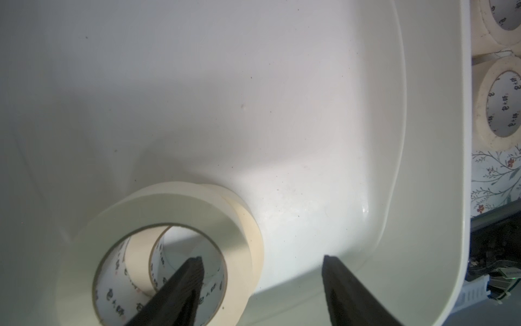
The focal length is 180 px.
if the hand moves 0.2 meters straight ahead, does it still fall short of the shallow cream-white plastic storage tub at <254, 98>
no
